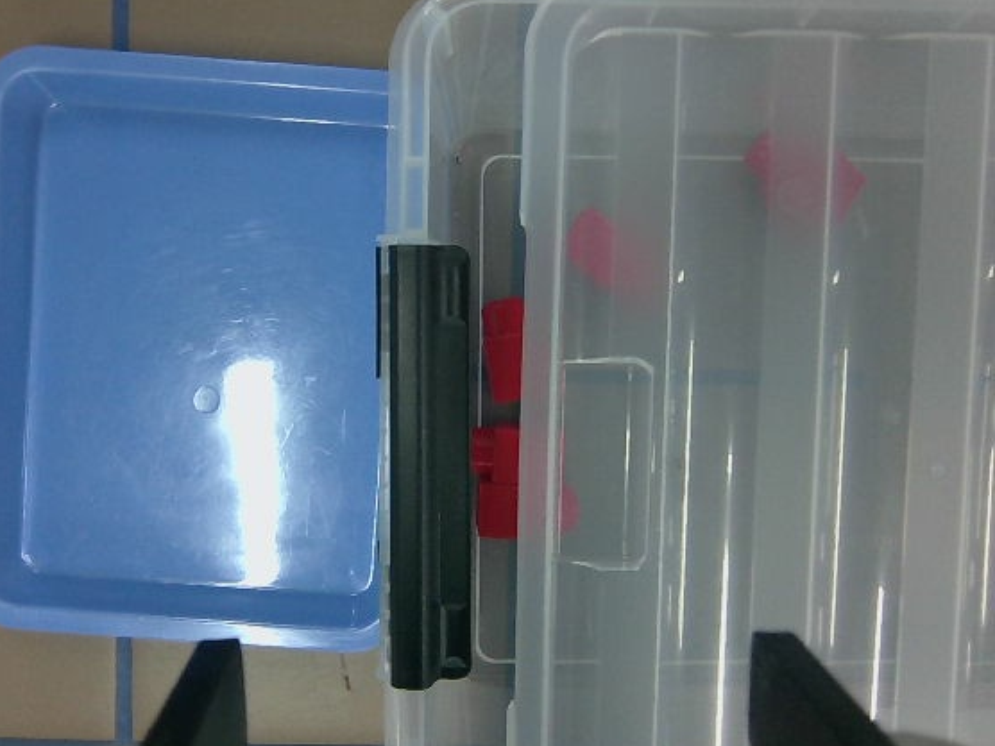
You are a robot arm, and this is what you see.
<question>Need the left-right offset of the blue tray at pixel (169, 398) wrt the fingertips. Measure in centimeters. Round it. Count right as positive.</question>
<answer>-17</answer>
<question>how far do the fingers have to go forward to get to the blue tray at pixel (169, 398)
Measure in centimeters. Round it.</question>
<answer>34</answer>
